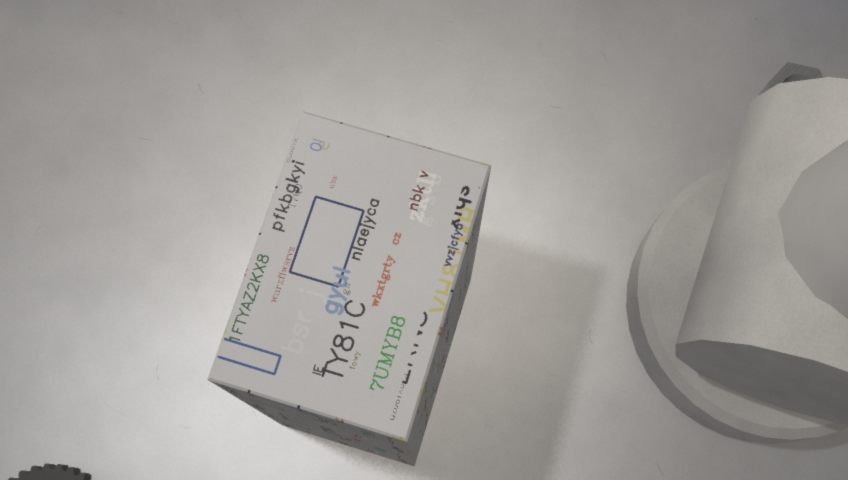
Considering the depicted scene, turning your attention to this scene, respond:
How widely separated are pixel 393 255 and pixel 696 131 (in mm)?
237

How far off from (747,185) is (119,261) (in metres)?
0.28

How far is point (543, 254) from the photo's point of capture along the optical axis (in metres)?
0.49

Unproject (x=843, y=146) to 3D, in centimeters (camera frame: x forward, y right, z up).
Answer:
(33.5, 13.0, 2.9)

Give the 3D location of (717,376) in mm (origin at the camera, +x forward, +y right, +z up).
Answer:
(410, 112, -52)

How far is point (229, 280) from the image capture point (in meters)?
0.49

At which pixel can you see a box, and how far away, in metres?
[355,287], 0.317 metres

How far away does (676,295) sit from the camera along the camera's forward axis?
0.45 metres

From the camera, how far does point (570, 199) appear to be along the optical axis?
497mm

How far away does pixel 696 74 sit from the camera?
51.2 cm

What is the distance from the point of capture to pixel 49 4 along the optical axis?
52.2cm

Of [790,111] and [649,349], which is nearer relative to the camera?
[790,111]

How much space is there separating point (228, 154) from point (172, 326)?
8.4cm

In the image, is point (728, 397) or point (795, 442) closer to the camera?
point (728, 397)

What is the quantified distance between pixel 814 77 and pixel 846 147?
0.589 ft

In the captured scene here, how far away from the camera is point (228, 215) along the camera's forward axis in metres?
0.50

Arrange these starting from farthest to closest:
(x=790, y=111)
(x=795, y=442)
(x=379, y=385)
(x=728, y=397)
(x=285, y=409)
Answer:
(x=795, y=442), (x=728, y=397), (x=790, y=111), (x=285, y=409), (x=379, y=385)

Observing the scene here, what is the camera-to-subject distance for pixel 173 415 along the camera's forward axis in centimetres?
47.3
